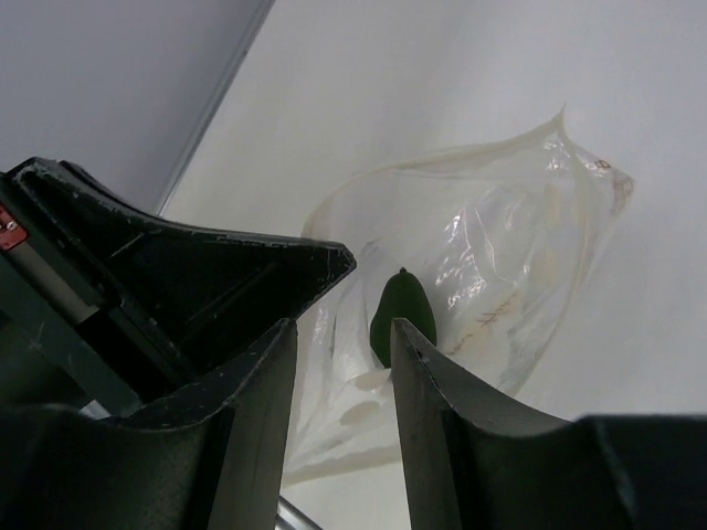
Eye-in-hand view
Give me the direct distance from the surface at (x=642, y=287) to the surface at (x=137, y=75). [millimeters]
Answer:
610 mm.
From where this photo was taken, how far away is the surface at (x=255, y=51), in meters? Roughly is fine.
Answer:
0.58 m.
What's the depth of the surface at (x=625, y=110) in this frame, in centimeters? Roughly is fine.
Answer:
39 cm.
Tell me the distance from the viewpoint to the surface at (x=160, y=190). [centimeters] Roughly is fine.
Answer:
63 cm.
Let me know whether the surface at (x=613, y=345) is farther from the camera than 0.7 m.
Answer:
No.
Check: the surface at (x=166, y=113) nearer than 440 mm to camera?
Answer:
No.
